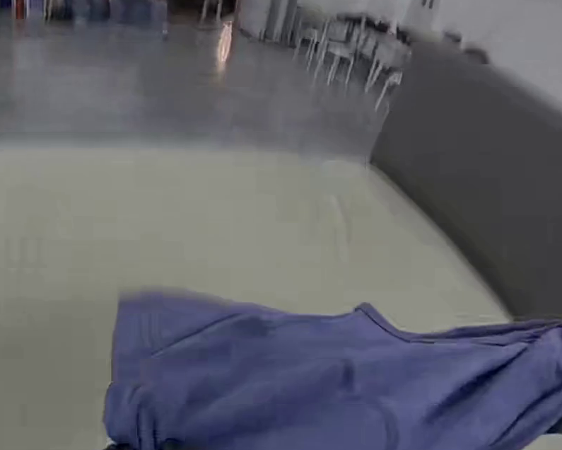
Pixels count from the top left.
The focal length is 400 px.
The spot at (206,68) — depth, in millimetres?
3957 mm
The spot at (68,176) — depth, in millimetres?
829 mm
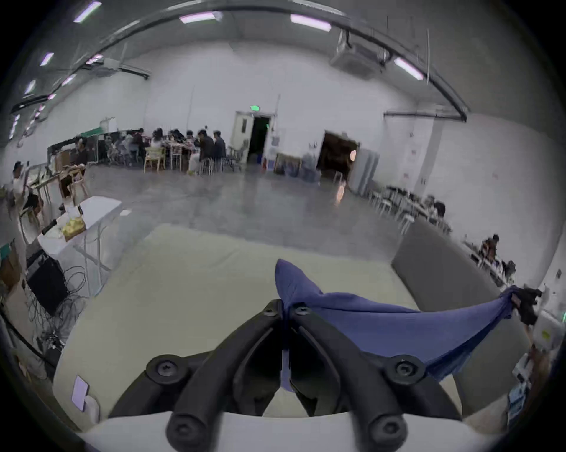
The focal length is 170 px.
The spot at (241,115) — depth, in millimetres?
5322 mm
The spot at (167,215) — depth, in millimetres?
2047 mm
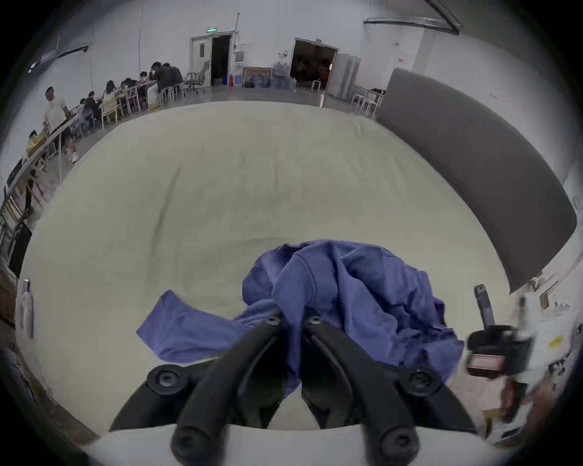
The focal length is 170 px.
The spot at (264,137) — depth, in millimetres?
501 mm
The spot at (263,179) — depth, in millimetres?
364 mm
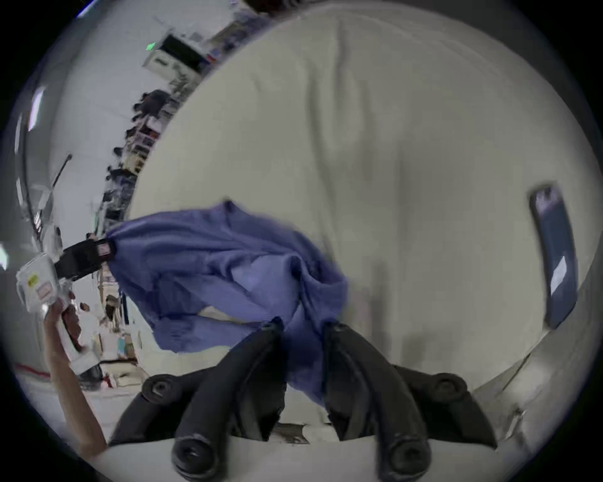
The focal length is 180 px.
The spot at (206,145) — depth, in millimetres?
358 mm
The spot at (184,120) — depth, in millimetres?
563 mm
